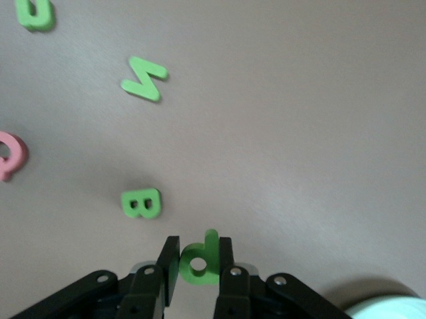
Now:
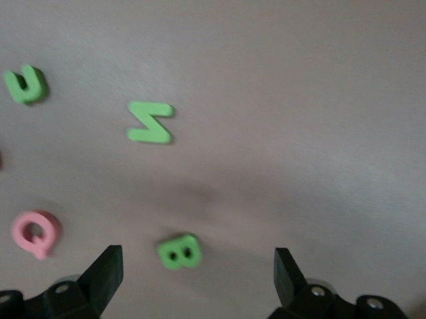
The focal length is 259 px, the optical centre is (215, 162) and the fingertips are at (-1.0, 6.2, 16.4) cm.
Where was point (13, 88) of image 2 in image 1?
[21, 10]
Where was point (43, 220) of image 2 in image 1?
[13, 144]
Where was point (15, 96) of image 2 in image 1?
[21, 18]
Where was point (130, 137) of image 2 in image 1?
[123, 86]
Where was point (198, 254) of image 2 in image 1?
[157, 207]
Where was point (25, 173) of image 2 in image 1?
[8, 94]
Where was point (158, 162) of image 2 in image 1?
[142, 116]
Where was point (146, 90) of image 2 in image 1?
[148, 50]
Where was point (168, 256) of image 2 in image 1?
[129, 204]
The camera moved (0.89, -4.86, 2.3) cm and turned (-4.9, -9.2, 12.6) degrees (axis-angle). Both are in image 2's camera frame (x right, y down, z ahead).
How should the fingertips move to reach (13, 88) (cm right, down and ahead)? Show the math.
Same point in image 1: (21, 10)
Lens distortion: small
With the camera's turn undone = (21, 10) rotated by (4.9, 9.2, -12.6) degrees = (45, 37)
Shift in y = 37 - 88 = -51 px
Pixels from centre = 37 - 162 = -125 px
Depth = (focal length * move down - pixels from centre * move ahead) / shift = (259 * (-4.86) - (-125) * 2.3) / (-51) = (-1258.74 - (-287.5)) / (-51) = -971.24 / (-51) = 19.0 cm
Right of the camera ≈ -14.9 cm
Down from the camera ≈ -5.6 cm
From the fingertips = (right, down, depth) - fingertips = (-14.9, -5.6, 19.0) - (-1.0, 6.2, 16.4) = (-13.9, -11.8, 2.6) cm
Between the fingers? no
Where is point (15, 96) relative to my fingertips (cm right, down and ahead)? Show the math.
Same point in image 1: (21, 18)
Lens distortion: small
With the camera's turn undone = (21, 18) rotated by (4.9, 9.2, -12.6) degrees = (47, 45)
Shift in y = 45 - 96 = -51 px
Pixels from centre = 45 - 162 = -117 px
Depth = (focal length * move down - pixels from centre * move ahead) / shift = (259 * (-4.86) - (-117) * 2.3) / (-51) = (-1258.74 - (-269.1)) / (-51) = -989.64 / (-51) = 19.4 cm
Right of the camera = (x - centre x) * depth / focal length = (15 - 215) * 19.4 / 259 = -15.0 cm
Down from the camera = (y - centre y) * depth / focal length = (96 - 162) * 19.4 / 259 = -4.9 cm
From the fingertips = (right, down, depth) - fingertips = (-15.0, -4.9, 19.4) - (-1.0, 6.2, 16.4) = (-14.0, -11.1, 3.0) cm
Between the fingers? no
